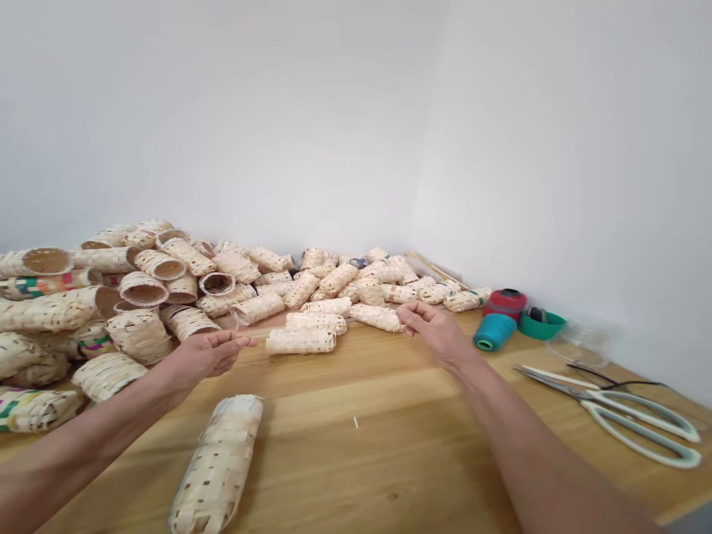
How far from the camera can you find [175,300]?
1.552ft

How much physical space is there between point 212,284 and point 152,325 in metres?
0.222

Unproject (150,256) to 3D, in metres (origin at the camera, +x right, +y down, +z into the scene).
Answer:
(-0.409, -0.029, 0.431)

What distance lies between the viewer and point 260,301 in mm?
491

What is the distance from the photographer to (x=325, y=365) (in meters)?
0.381

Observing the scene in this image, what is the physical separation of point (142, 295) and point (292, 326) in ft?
1.018

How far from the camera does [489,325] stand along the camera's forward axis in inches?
17.91

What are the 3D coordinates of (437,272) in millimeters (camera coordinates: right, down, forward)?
(246, 21, 738)

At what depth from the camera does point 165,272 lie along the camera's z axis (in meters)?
0.459

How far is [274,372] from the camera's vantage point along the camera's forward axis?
0.354 metres

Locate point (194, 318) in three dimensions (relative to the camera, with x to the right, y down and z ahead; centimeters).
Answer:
(-29.8, 12.5, 40.6)

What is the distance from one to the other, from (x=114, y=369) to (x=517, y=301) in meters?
0.690

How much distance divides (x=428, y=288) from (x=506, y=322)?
0.187m

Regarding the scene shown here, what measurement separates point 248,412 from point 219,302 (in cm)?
32.2

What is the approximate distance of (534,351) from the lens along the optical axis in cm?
44.0

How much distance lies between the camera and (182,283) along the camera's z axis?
455 mm

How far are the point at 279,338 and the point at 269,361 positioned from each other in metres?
0.054

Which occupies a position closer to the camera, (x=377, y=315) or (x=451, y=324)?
(x=451, y=324)

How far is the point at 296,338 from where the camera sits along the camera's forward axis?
38.5 centimetres
